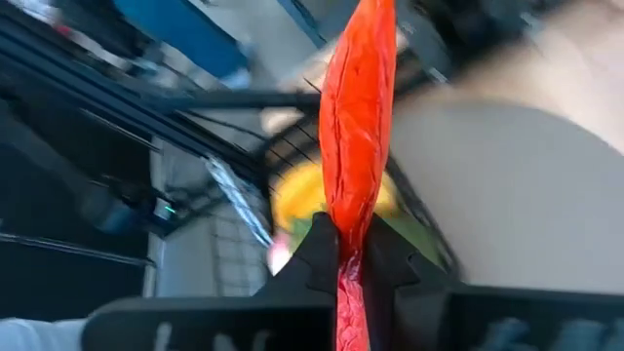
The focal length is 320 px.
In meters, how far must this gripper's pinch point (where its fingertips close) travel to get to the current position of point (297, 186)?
0.285

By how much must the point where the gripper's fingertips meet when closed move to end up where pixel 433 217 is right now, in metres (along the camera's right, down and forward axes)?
(0.125, 0.029, 0.235)

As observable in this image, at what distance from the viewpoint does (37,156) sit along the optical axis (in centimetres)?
53.0

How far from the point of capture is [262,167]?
525mm

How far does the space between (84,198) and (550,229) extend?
25.40 inches

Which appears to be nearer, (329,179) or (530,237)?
(329,179)

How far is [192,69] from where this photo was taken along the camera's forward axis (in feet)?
7.492

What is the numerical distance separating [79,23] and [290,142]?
212.7cm

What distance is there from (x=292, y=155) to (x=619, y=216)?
0.379 m

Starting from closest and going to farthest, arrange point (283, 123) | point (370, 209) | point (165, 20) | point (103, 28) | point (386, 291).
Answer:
point (386, 291)
point (370, 209)
point (283, 123)
point (165, 20)
point (103, 28)

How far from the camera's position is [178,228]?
2.064ft

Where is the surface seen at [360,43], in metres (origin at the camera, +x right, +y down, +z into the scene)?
(0.013, -0.032, 0.078)

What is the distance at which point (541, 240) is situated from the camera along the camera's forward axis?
11.06 inches

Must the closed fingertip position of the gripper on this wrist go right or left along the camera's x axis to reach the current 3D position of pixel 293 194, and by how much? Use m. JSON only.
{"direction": "left", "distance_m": 0.030}

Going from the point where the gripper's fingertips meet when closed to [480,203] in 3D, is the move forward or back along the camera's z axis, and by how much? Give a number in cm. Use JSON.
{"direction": "forward", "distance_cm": 21.3}

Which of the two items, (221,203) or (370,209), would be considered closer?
(370,209)

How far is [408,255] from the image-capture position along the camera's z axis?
2.84 inches

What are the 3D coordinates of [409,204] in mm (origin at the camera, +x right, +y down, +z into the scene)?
(116, 35, 368)

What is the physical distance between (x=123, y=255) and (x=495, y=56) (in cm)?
231.0

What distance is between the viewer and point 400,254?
72 mm

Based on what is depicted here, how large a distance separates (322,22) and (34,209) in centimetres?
194.0

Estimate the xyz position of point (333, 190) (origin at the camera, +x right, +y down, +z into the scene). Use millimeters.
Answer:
(7, 4, 88)

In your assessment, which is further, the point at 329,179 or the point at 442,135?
the point at 442,135

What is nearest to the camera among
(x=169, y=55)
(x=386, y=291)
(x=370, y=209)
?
(x=386, y=291)

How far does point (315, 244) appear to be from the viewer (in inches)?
3.05

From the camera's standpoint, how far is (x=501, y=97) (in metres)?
0.349

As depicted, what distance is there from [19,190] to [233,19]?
195.2cm
